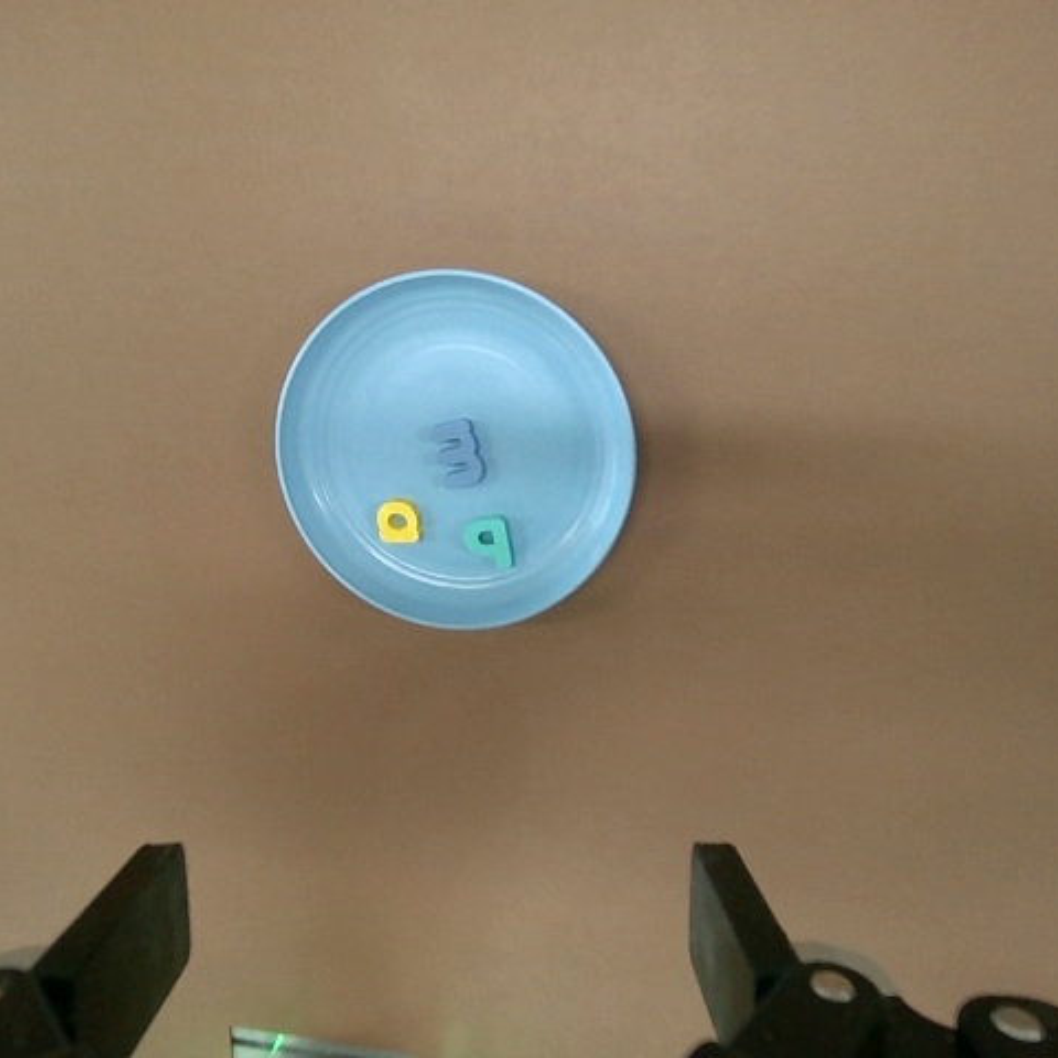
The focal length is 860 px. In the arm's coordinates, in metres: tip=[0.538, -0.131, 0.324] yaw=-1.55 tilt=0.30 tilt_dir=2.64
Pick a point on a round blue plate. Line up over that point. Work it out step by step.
Round blue plate: pixel (338, 355)
Going straight down, the gripper lands at: (565, 449)
Offset right in the image ≈ -0.124 m
Offset up in the image ≈ 0.052 m
Image right, in the arm's axes = (cos(yaw), sin(yaw)) = (cos(-1.55), sin(-1.55)) = (0.021, -1.000)
Image up, in the arm's axes = (-sin(yaw), cos(yaw)) = (1.000, 0.021)
Move = offset right · image right + offset up · image up = -0.124 · (0.021, -1.000) + 0.052 · (1.000, 0.021) = (0.049, 0.125) m
Goal = tip + move = (0.538, -0.131) + (0.049, 0.125) = (0.587, -0.006) m
Length of the move = √(0.049² + 0.125²) = 0.134 m
Lined up before moving (within 0.02 m)? 0.134 ≥ 0.02, so no
